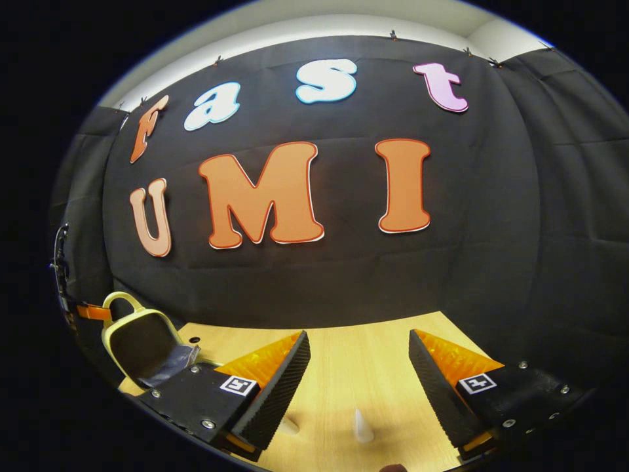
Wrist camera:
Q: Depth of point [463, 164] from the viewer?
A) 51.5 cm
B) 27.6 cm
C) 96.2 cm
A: A
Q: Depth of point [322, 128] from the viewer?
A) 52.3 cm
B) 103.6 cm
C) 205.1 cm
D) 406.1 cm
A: A
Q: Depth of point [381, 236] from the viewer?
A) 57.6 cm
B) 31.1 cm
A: A
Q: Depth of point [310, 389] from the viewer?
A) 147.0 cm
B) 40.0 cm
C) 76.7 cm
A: B
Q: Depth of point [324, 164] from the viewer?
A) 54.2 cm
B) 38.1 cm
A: A
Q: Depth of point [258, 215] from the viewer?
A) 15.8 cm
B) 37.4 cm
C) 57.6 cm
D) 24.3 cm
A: C
